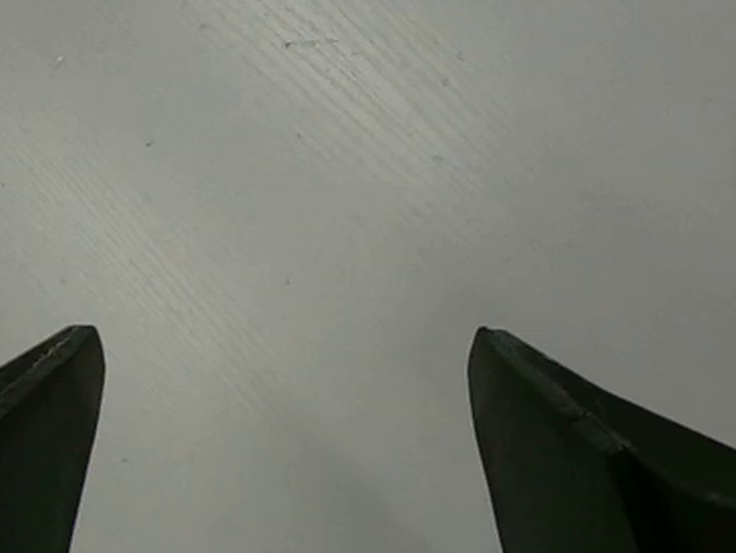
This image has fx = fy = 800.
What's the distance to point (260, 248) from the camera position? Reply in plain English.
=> It's about 312 mm away.
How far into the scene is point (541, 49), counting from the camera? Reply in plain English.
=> Estimated at 302 mm.
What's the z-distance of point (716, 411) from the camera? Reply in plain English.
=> That's 304 mm.
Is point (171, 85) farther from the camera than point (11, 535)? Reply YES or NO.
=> YES
